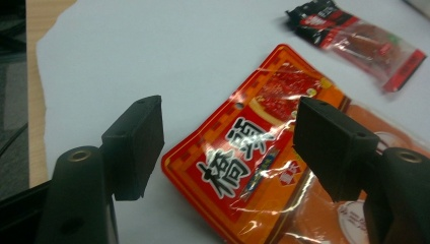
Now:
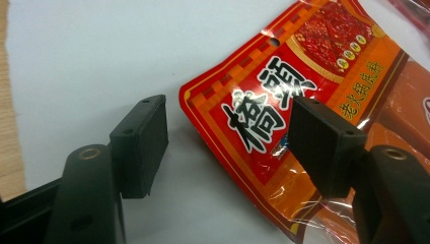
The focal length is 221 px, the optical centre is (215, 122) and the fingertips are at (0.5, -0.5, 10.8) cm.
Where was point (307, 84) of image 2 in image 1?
[267, 136]
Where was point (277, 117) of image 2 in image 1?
[243, 167]
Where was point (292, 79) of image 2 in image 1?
[254, 134]
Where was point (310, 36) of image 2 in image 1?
[268, 96]
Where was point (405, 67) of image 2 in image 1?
[348, 110]
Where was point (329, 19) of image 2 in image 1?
[283, 80]
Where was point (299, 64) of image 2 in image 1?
[260, 120]
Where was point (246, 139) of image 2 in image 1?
[219, 188]
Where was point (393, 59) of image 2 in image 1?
[338, 105]
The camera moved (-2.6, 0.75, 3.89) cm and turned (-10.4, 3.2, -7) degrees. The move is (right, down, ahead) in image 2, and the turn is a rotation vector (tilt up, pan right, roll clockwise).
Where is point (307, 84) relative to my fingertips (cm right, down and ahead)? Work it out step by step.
Match in image 1: (267, 136)
Lens distortion: small
Corrected for the turn = (267, 136) rotated by (10.4, -3.2, 7) degrees = (255, 101)
Parallax in x = 255 − 307 = -52 px
Pixels from centre = 255 − 215 = 40 px
Depth = (focal length × move right − pixels from centre × move ahead) ÷ parallax = (221 × (-2.6) − 40 × 3.89) ÷ (-52) = (-574.6 − 155.6) ÷ (-52) = -730.2 ÷ (-52) = 14.0 cm
Right of the camera = (x − centre x) × depth ÷ focal length = (307 − 215) × 14.0 ÷ 221 = 5.8 cm
Down from the camera = (y − centre y) × depth ÷ focal length = (84 − 122) × 14.0 ÷ 221 = -2.4 cm
From the fingertips = (right, down, depth) − fingertips = (5.8, -2.4, 14.0) − (0.5, -0.5, 10.8) = (5.3, -1.9, 3.2) cm
Would closing now pinch that exact spot? no
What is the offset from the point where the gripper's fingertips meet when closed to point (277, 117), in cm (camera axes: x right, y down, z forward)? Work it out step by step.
Match in image 1: (243, 167)
Lens distortion: small
Corrected for the turn = (243, 167) rotated by (10.4, -3.2, 7) degrees = (227, 128)
Parallax in x = 227 − 277 = -50 px
Pixels from centre = 227 − 215 = 12 px
Depth = (focal length × move right − pixels from centre × move ahead) ÷ parallax = (221 × (-2.6) − 12 × 3.89) ÷ (-50) = (-574.6 − 46.68) ÷ (-50) = -621.28 ÷ (-50) = 12.4 cm
Right of the camera = (x − centre x) × depth ÷ focal length = (277 − 215) × 12.4 ÷ 221 = 3.5 cm
Down from the camera = (y − centre y) × depth ÷ focal length = (117 − 122) × 12.4 ÷ 221 = -0.3 cm
From the fingertips = (right, down, depth) − fingertips = (3.5, -0.3, 12.4) − (0.5, -0.5, 10.8) = (3.0, 0.2, 1.6) cm
Would closing now pinch that exact spot? maybe
